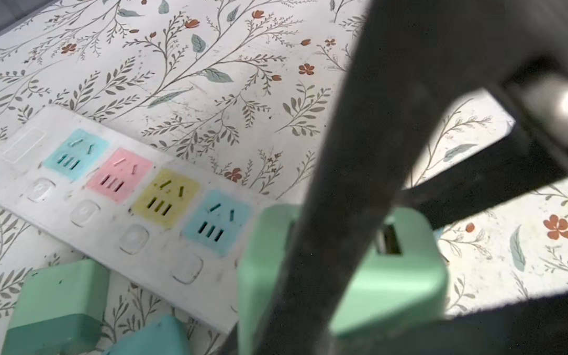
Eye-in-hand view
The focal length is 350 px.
Quick sanity check: the spot at pixel x=508, y=237 more than 20in out from the camera? -> No
Q: distance between the spot at pixel x=438, y=300 and the spot at pixel x=213, y=134? -> I get 11.0in.
Where along the depth axis is the spot at pixel x=26, y=237, counting from the camera? -> I'd say 11.7in.
